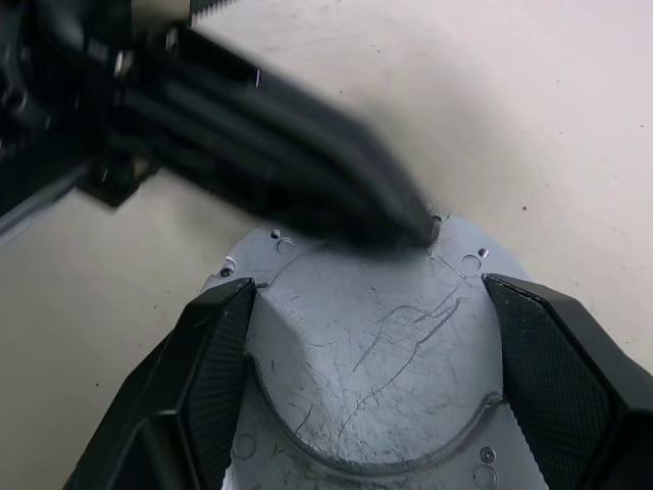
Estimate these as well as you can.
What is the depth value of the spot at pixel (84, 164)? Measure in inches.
I'd estimate 3.4 in.
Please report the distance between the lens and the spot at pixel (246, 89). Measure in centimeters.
I'd estimate 8.5 cm.
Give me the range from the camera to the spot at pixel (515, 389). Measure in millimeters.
The spot at pixel (515, 389) sits about 83 mm away.
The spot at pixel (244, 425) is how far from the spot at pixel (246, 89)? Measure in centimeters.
Straight line: 7.1 cm.
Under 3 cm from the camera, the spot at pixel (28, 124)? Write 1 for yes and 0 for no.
0
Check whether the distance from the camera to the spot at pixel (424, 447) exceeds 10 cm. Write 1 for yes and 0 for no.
0
